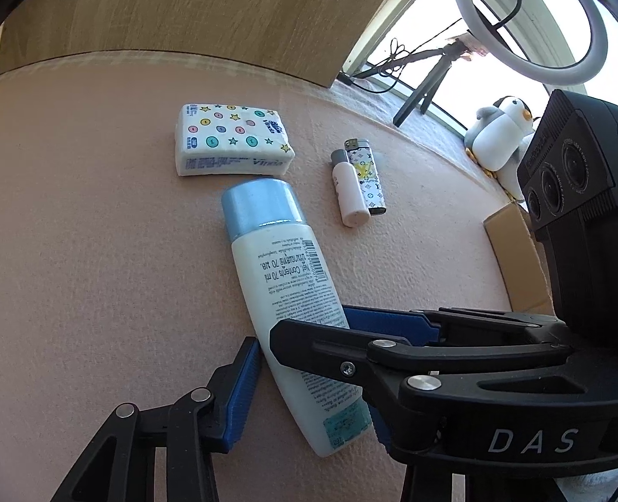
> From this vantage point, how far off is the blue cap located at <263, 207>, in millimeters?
The depth is 128 mm.
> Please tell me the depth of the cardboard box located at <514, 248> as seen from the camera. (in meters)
Roughly 0.286 m from the viewpoint.
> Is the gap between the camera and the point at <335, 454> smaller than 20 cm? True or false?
True
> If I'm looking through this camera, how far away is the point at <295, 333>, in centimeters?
I'd estimate 9.4 cm.
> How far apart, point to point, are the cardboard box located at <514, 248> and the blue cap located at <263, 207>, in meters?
Close to 0.343 m.
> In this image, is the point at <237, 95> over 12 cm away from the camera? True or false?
True
